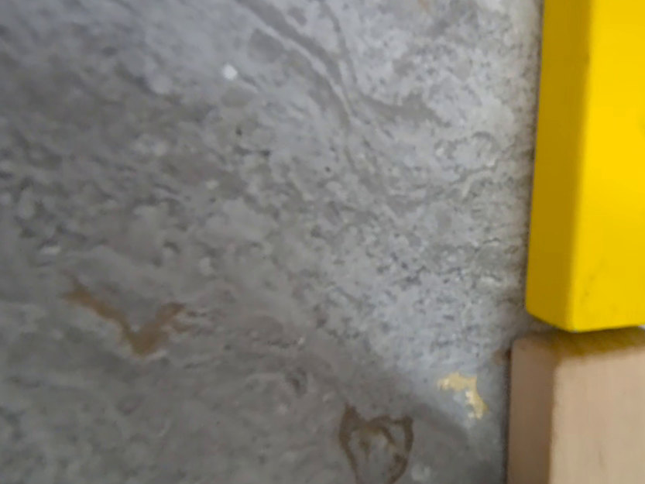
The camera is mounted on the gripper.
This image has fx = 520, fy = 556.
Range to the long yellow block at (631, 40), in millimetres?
72 mm

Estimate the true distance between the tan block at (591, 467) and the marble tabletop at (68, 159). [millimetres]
88 mm

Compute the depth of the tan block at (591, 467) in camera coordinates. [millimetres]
80 mm

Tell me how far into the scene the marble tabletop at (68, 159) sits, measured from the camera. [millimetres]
77 mm

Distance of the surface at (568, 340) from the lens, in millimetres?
84 mm

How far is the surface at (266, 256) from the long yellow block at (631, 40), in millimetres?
65 mm

